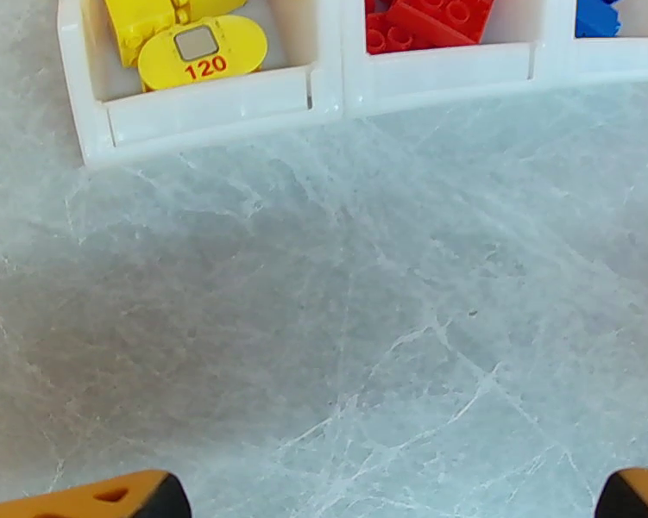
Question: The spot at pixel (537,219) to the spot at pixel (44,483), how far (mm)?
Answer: approx. 278 millimeters

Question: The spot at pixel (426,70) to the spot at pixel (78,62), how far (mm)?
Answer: approx. 160 millimeters

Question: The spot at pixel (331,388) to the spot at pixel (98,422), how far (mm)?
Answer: approx. 105 millimeters

